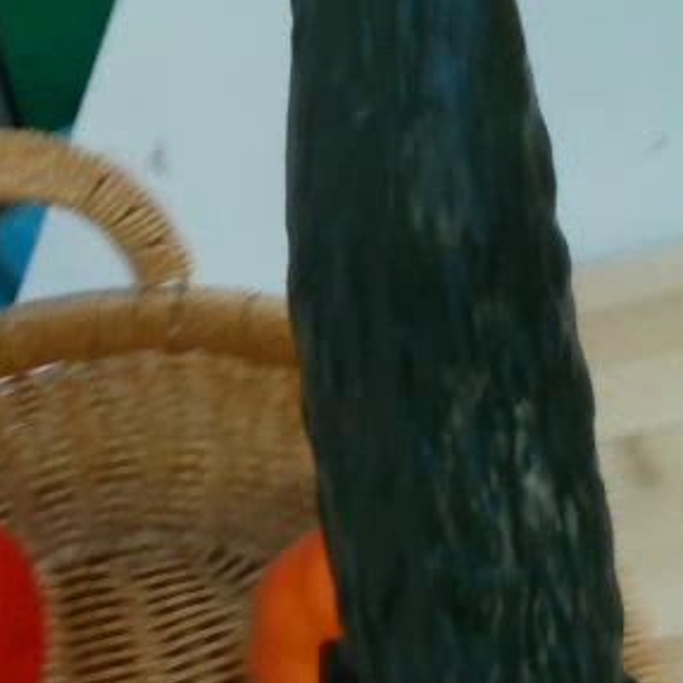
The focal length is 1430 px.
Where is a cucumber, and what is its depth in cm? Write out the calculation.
Position in the image: (450, 408)
Endpoints: (313, 445), (594, 406)
Size in the image = sqrt((594 - 313)^2 + (445 - 406)^2) = 284 px
True size: about 2.9 cm
Distance = focal length * true size / size in the image = 1430 * 2.9 / 284 = 14.6 cm
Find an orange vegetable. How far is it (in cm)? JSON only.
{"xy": [296, 622], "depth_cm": 36.5}
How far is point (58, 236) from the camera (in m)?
0.555
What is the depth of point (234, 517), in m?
0.447
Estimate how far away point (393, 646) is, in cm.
14.8
